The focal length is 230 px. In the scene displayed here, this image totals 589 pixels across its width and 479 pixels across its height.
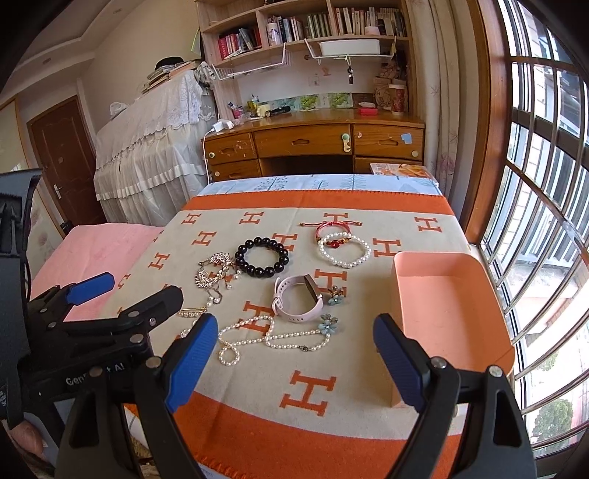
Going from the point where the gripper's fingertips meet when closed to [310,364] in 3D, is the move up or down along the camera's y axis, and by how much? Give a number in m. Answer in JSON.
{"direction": "down", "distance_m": 0.083}

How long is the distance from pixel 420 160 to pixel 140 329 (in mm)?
1118

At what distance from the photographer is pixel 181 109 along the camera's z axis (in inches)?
41.51

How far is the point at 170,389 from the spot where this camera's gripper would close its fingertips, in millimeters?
84

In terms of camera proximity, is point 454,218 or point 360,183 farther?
point 360,183

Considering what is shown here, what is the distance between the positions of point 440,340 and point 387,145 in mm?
929

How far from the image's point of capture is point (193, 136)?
1167 mm

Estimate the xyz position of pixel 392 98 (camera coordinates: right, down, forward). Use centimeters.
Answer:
(49.9, -79.5, 87.5)

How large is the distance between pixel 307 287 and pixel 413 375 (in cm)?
22.9

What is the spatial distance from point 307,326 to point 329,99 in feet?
4.895

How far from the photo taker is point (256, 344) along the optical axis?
0.250 meters

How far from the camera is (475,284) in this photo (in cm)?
22.6

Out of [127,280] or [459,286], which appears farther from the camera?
[127,280]

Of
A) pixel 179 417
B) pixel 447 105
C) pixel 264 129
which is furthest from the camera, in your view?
pixel 264 129

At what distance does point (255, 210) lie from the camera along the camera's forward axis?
1.579 ft

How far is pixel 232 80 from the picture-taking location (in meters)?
1.182

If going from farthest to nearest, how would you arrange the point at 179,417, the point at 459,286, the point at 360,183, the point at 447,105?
the point at 447,105
the point at 360,183
the point at 459,286
the point at 179,417

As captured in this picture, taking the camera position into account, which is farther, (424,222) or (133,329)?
(424,222)

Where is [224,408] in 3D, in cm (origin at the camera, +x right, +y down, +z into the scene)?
(-7.7, 16.7, 19.3)

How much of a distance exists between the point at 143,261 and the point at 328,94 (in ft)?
4.747

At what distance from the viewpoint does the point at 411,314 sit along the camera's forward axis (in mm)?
239

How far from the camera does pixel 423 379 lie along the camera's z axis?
0.206 feet

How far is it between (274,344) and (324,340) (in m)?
0.059

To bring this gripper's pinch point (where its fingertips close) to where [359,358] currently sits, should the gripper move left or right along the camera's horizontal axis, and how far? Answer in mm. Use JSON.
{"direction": "right", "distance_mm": 68}

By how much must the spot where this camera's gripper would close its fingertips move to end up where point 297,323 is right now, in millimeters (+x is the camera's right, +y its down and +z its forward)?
(1, 48, 135)

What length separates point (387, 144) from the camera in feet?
2.868

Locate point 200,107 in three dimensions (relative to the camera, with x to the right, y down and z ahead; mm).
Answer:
(-601, -927, 1114)
